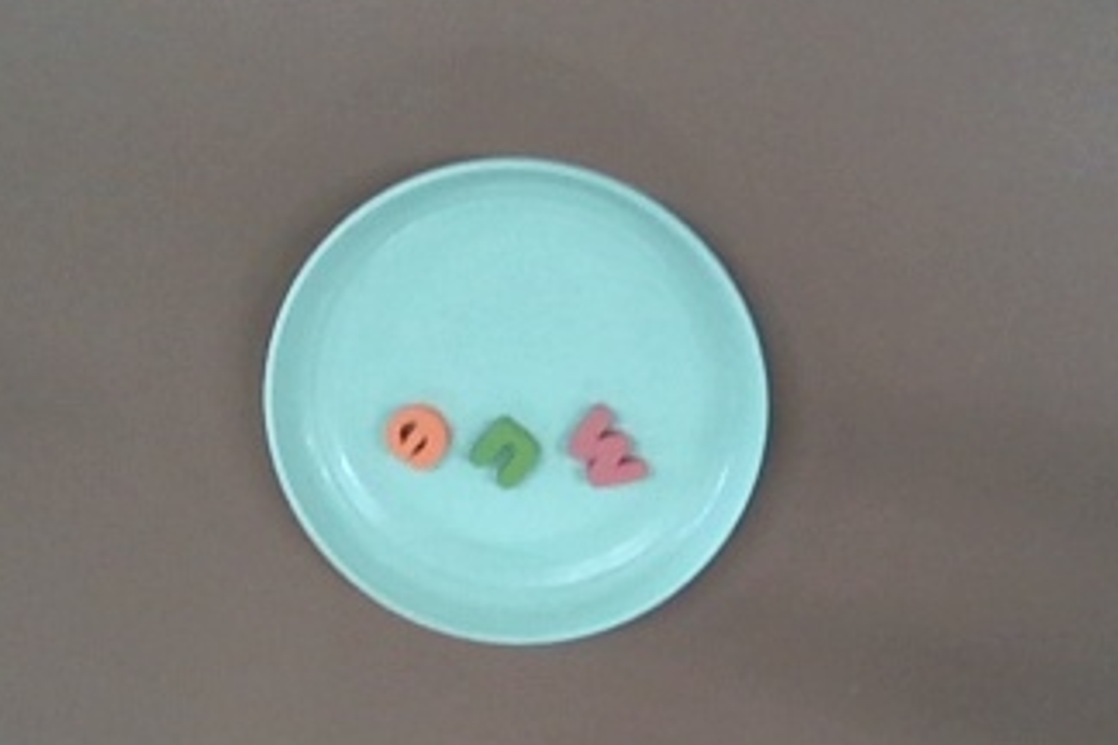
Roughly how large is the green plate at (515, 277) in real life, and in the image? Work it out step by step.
Actual size ≈ 20.0 cm
Edge pixels: (263, 401), (771, 401)
Size in the image = 771 − 263 = 508 px
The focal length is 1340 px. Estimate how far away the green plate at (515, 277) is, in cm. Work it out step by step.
Depth = focal length × actual size / size in the image = 1340 × 20.0 / 508 = 52.8 cm
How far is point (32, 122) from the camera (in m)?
0.525
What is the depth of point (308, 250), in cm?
53.7
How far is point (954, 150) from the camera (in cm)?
51.6
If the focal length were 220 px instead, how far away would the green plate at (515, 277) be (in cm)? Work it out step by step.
Depth = focal length × actual size / size in the image = 220 × 20.0 / 508 = 8.7 cm
